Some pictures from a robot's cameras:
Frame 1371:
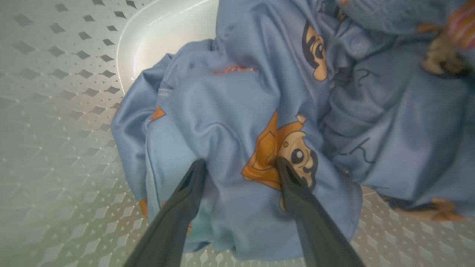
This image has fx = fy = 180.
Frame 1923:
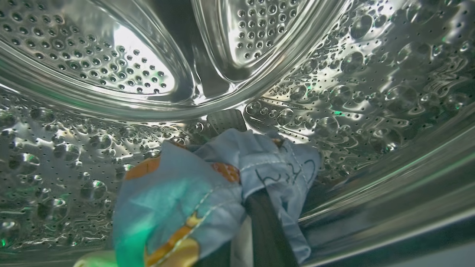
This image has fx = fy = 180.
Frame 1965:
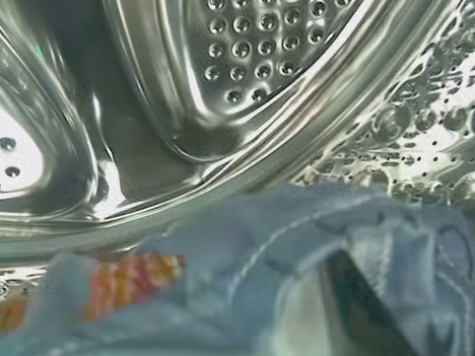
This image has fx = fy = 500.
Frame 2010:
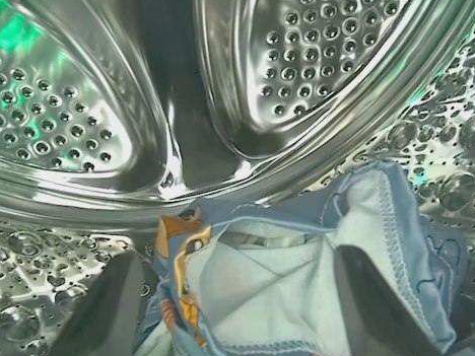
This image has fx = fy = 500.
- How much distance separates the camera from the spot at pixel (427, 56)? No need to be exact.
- 35 cm
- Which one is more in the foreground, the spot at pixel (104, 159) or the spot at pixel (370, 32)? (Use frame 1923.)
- the spot at pixel (370, 32)
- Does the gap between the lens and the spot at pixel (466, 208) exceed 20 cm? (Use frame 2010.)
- yes
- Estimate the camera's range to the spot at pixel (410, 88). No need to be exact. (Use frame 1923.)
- 16 cm
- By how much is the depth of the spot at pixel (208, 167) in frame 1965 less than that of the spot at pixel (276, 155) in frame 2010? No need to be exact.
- 8 cm
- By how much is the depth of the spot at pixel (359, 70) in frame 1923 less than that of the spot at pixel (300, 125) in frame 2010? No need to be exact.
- 21 cm
